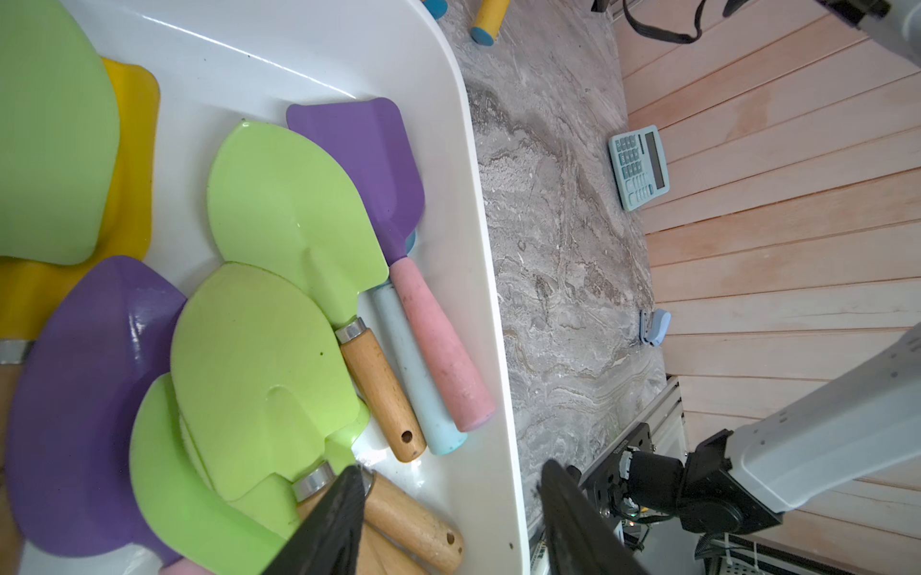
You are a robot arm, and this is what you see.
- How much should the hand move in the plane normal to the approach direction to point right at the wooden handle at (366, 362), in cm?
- The gripper should go 5 centimeters left and 3 centimeters down.
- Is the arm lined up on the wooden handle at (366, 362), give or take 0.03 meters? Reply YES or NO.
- NO
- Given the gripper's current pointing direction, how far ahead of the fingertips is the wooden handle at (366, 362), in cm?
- About 8 centimeters along the axis.
